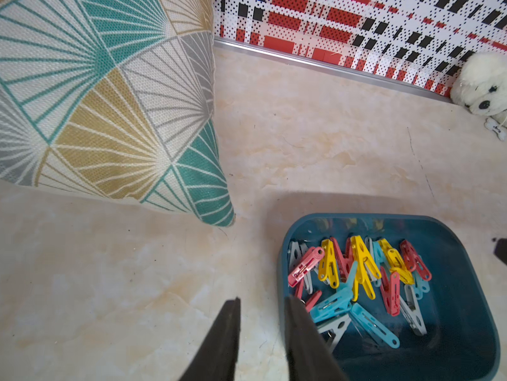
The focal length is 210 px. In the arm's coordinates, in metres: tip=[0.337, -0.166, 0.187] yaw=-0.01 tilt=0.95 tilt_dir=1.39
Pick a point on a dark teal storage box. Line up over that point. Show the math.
Dark teal storage box: at (457, 352)
Spot straight below the gripper: (227, 304)
Error right in the image ≈ 0.281 m
Error up in the image ≈ -0.052 m
Image right, in the arm's axes = (cos(yaw), sin(yaw)) = (cos(-0.01), sin(-0.01)) = (1.000, -0.010)
Image up, in the arm's axes = (-sin(yaw), cos(yaw)) = (0.010, 1.000)
Move = error right × image right + error up × image up = 0.281 × (1.000, -0.010) + (-0.052) × (0.010, 1.000) = (0.280, -0.055) m
Goal = tip + move = (0.337, -0.166) + (0.280, -0.055) = (0.617, -0.221) m
Length of the move = √(0.280² + (-0.055)²) = 0.285 m
Lined up already (within 0.02 m)? 0.285 ≥ 0.02, so no
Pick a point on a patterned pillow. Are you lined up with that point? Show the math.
Patterned pillow: at (83, 81)
Spot straight below the gripper: (227, 304)
Error right in the image ≈ -0.121 m
Error up in the image ≈ 0.133 m
Image right, in the arm's axes = (cos(yaw), sin(yaw)) = (cos(-0.01), sin(-0.01)) = (1.000, -0.010)
Image up, in the arm's axes = (-sin(yaw), cos(yaw)) = (0.010, 1.000)
Move = error right × image right + error up × image up = -0.121 × (1.000, -0.010) + 0.133 × (0.010, 1.000) = (-0.120, 0.134) m
Goal = tip + move = (0.337, -0.166) + (-0.120, 0.134) = (0.217, -0.032) m
Length of the move = √((-0.120)² + 0.134²) = 0.180 m
Lined up (within 0.02 m)? 0.180 ≥ 0.02, so no
